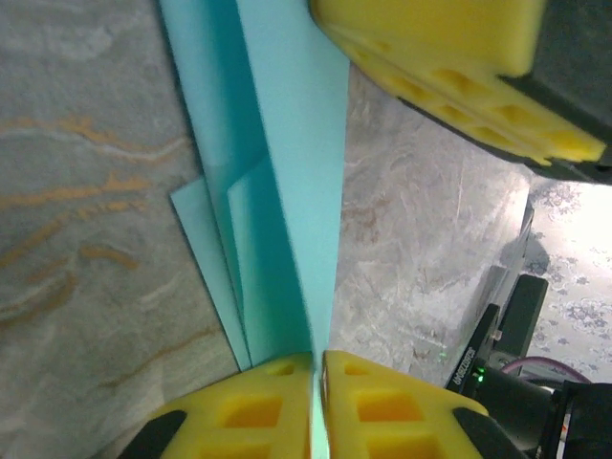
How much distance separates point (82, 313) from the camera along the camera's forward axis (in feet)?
0.17

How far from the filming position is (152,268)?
0.06 m

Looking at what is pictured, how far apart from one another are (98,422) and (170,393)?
0.01 m

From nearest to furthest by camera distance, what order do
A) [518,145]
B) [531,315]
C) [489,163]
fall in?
[518,145] < [489,163] < [531,315]

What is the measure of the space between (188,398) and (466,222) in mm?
189

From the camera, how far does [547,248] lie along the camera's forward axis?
540mm

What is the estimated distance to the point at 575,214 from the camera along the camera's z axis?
502 mm

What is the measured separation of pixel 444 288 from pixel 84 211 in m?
0.20

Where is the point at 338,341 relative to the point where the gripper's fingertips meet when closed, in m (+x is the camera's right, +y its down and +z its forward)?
(0.008, 0.000, 0.024)

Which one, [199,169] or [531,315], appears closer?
[199,169]

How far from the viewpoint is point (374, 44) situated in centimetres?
6.7

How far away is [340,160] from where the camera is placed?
0.298 feet

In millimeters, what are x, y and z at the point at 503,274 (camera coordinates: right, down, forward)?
(209, 49, 404)

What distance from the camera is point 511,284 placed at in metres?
0.47

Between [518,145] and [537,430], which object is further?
[537,430]

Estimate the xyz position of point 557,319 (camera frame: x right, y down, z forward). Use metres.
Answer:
(0.381, 0.139, 0.574)

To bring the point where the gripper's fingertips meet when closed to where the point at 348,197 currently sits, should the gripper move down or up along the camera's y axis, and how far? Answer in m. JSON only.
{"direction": "up", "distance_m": 0.044}

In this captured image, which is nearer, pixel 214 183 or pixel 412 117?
pixel 214 183

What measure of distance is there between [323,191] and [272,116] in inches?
0.98

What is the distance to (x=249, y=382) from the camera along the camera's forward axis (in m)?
0.07

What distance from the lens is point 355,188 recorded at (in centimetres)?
10.3

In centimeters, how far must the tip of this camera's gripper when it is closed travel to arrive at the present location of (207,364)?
3.1

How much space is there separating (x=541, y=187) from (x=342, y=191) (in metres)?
0.52

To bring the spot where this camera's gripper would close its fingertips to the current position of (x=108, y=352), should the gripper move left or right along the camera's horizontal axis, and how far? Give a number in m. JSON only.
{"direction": "left", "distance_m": 0.031}

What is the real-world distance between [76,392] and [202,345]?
0.02 metres

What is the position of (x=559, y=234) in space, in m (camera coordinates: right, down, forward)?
(0.351, 0.007, 0.523)

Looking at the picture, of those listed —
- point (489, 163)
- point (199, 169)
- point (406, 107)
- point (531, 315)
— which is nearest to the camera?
point (199, 169)
